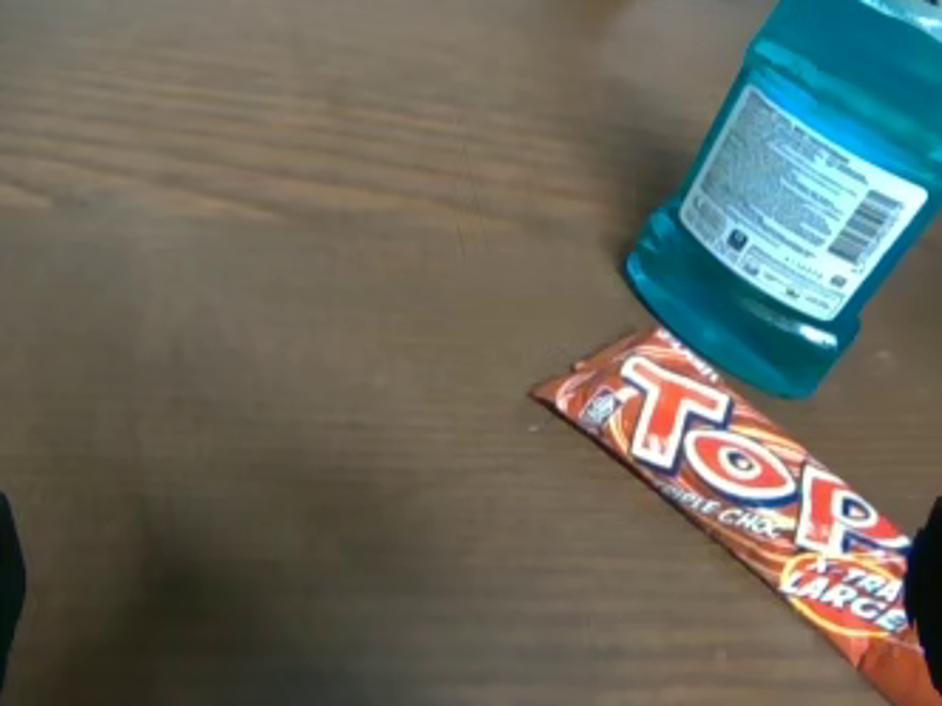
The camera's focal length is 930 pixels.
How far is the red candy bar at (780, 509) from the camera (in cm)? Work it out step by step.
Physical span ≈ 3.5 cm
Opposite edges: (739, 557), (819, 465)
Apparent span = √((819 − 739)² + (557 − 465)²) = 122 px
Depth = focal length × physical span / apparent span = 930 × 3.5 / 122 = 26.7 cm
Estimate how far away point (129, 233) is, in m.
0.295
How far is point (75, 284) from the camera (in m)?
0.277
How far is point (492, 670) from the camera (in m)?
0.224
